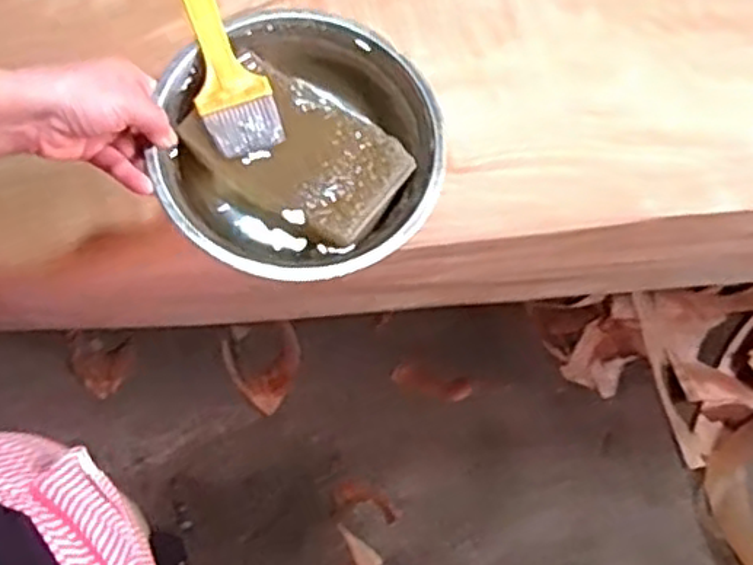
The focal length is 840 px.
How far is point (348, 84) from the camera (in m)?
0.528
